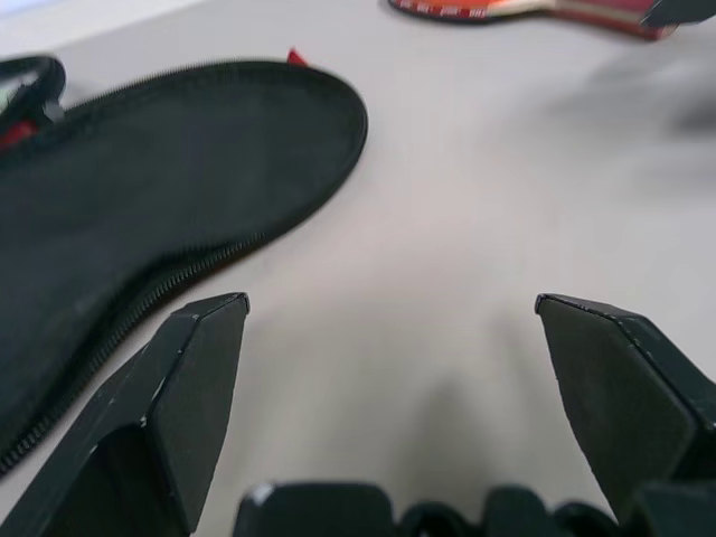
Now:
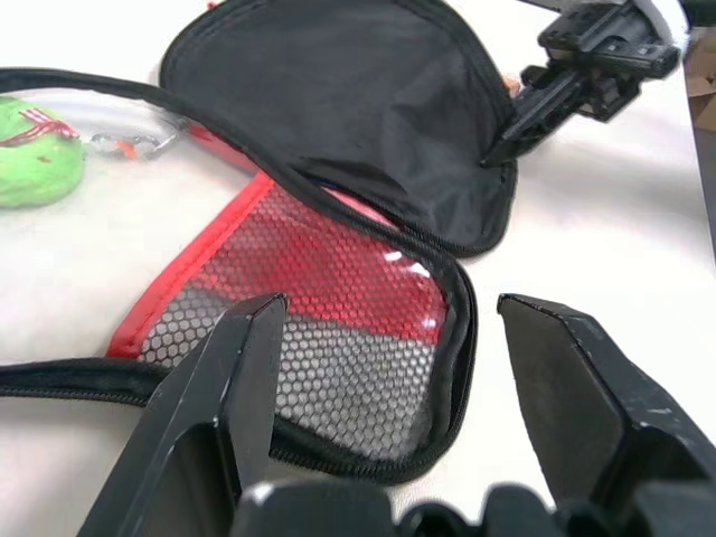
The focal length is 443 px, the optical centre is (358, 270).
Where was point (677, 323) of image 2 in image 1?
out of view
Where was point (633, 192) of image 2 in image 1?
out of view
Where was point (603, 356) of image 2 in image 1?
on the gripper
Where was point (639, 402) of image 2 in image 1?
on the gripper
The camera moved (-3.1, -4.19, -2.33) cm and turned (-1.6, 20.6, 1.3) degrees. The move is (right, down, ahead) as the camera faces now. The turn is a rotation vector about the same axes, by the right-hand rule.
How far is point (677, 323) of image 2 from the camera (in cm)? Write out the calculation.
Same point in image 1: out of view, so can't triangulate
Depth ~ 21.8 cm
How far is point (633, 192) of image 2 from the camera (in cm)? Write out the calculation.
Same point in image 1: out of view, so can't triangulate
Depth ~ 29.3 cm
